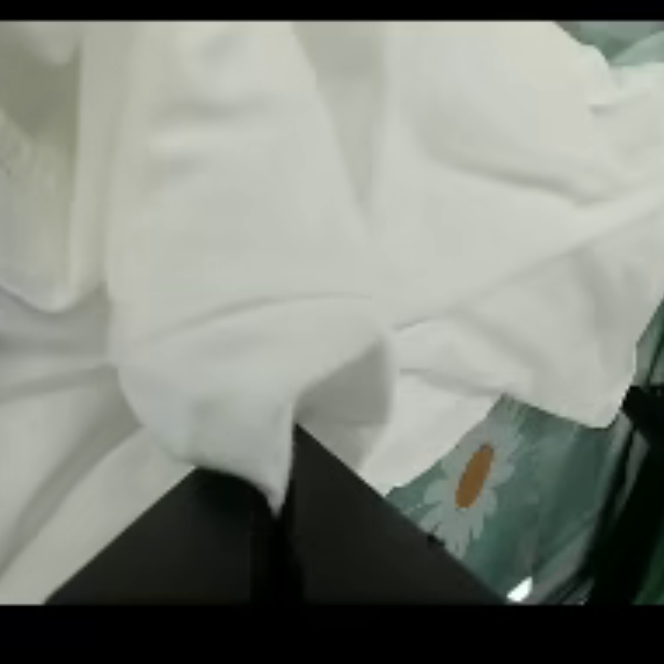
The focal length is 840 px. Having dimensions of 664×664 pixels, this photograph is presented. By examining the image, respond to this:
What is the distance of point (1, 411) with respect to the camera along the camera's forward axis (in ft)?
0.619

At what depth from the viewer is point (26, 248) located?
0.176m

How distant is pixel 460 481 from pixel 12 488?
0.982ft

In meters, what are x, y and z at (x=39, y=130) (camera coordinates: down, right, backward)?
(-0.043, -0.062, -0.174)

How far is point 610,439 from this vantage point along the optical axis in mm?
688

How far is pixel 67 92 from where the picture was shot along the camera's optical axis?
176 millimetres

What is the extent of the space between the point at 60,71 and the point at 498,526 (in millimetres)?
435

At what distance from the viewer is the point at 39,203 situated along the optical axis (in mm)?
179

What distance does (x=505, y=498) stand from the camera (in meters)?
0.525

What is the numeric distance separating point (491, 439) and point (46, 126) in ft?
1.137

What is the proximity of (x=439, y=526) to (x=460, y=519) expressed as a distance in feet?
0.086

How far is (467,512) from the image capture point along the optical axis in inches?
18.87

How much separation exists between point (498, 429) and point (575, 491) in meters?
0.218

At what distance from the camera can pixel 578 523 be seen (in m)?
0.704

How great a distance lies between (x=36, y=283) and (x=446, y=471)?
29.2cm

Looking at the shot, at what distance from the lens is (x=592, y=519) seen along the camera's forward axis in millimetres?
736

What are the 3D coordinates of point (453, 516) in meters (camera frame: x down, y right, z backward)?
(0.101, 0.066, -0.461)

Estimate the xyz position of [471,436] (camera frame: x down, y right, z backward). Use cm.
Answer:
(5.5, 7.3, -44.3)
